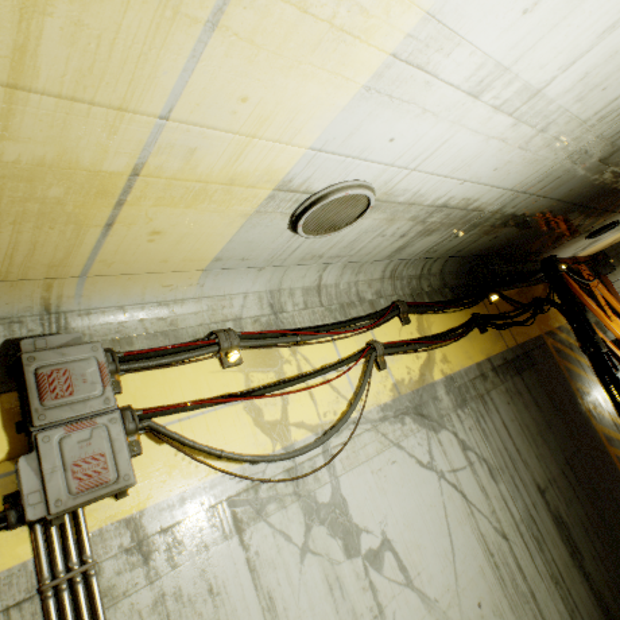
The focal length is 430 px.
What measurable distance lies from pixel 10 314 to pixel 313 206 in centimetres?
245

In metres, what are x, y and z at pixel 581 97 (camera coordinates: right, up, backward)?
(2.49, 1.95, -3.71)

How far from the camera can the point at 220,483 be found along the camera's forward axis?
12.6 feet

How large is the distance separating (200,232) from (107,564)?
95.8 inches

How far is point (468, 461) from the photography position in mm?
5884

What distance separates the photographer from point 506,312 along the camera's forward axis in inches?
340

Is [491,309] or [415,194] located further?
[491,309]

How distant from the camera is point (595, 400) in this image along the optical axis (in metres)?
9.27

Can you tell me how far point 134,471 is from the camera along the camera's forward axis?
3.33 m

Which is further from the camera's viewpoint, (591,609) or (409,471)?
(591,609)

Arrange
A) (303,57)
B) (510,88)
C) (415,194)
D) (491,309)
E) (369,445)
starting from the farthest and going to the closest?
(491,309), (369,445), (415,194), (510,88), (303,57)

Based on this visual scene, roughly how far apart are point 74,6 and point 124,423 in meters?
2.77

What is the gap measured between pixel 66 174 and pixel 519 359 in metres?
7.94

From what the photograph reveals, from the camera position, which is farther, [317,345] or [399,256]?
[399,256]

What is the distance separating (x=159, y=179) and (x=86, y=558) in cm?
255

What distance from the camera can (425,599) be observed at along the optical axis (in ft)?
14.9

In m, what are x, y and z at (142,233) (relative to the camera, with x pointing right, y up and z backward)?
(-1.23, 0.57, -3.20)

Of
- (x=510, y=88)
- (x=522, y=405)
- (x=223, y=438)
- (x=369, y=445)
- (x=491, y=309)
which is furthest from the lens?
(x=491, y=309)

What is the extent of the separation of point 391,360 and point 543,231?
192 inches

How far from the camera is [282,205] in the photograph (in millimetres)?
3558

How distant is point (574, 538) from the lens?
21.5ft

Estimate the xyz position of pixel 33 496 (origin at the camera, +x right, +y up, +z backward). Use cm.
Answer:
(-176, -117, -293)

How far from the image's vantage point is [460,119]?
3.30 m
